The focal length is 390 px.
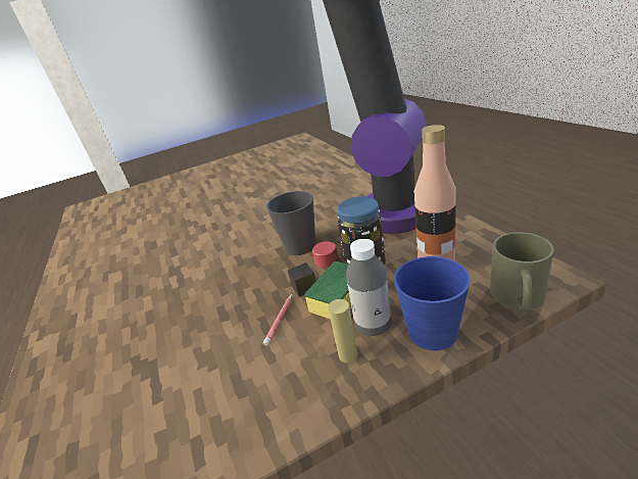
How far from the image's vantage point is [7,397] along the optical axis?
22.20 inches

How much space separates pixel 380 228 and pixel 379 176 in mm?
126

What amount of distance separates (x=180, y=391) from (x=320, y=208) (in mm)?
501

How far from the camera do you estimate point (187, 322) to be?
635 mm

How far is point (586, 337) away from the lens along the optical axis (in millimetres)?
1388

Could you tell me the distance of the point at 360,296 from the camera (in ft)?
1.652

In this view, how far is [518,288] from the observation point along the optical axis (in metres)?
0.514

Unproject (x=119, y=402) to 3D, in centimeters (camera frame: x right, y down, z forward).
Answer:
(-26.8, 21.9, 51.9)

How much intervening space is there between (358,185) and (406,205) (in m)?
0.235

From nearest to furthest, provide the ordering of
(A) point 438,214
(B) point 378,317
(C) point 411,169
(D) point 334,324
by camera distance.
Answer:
(D) point 334,324
(B) point 378,317
(A) point 438,214
(C) point 411,169

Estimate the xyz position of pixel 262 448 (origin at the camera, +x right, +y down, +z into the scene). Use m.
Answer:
(-0.062, 0.232, 0.429)

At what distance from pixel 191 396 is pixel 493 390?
1116 millimetres

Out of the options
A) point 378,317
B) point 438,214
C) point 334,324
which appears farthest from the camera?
point 438,214

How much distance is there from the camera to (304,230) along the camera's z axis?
0.711 m

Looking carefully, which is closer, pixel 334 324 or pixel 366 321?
pixel 334 324

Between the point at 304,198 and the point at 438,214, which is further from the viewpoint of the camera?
the point at 304,198

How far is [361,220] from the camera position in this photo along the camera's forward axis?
596 mm

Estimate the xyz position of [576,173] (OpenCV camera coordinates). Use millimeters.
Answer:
(1602, -414, 2395)

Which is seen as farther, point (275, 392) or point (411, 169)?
point (411, 169)

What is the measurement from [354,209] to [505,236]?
0.222 metres

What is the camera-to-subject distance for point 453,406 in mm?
1258

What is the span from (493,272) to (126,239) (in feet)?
2.683

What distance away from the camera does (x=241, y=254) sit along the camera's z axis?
2.567 ft
